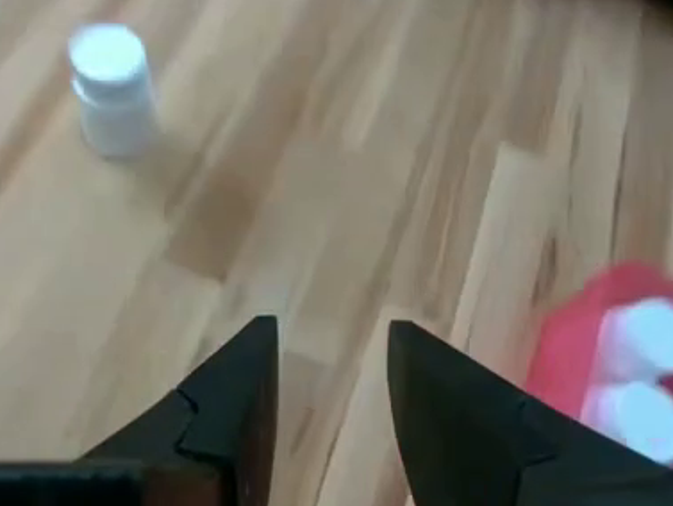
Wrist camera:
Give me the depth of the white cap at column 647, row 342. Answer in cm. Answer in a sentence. The range from the camera to the white cap at column 647, row 342 is 27.8 centimetres.
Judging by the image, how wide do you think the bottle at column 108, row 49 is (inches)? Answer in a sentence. The bottle at column 108, row 49 has a width of 1.5 inches.
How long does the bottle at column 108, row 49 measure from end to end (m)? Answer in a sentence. Physically, the bottle at column 108, row 49 is about 0.074 metres in length.
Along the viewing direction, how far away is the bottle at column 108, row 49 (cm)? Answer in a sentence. The z-distance from the camera to the bottle at column 108, row 49 is 28.3 centimetres.
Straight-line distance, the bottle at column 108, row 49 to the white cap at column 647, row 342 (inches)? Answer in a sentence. The distance of the bottle at column 108, row 49 from the white cap at column 647, row 342 is about 11.8 inches.
